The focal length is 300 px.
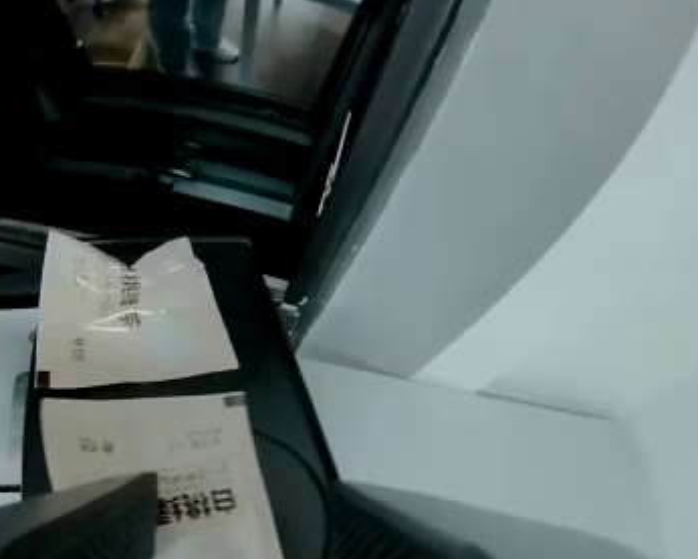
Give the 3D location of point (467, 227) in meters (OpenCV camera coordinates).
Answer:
(0.112, -0.050, 0.302)

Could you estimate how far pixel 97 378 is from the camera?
0.103m

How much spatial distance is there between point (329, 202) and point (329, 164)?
178 mm

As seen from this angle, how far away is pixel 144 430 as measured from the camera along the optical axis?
10.1 centimetres

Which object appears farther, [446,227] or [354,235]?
[354,235]

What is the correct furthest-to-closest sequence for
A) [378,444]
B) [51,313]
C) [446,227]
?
[446,227] → [378,444] → [51,313]

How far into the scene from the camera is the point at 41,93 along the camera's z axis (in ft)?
1.669

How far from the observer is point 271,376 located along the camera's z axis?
0.153 meters

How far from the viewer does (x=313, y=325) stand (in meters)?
0.617

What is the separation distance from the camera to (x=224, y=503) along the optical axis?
0.321ft

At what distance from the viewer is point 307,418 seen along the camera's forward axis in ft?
0.479

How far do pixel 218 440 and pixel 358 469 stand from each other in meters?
0.131

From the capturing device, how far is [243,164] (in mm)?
880

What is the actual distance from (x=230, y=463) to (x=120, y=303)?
9.9cm

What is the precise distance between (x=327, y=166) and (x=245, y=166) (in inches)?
14.87

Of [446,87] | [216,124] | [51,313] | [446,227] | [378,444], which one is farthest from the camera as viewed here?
[216,124]

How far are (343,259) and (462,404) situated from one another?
0.314 meters

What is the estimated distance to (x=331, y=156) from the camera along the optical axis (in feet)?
2.031

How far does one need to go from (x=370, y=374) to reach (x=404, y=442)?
6.7cm

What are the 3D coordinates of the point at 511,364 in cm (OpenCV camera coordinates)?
(16.6, 7.8, 30.2)

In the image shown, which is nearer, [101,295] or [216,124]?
[101,295]

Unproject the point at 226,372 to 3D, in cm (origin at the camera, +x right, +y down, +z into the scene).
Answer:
(-6.1, 4.8, 14.2)

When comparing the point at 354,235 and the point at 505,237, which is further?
the point at 354,235
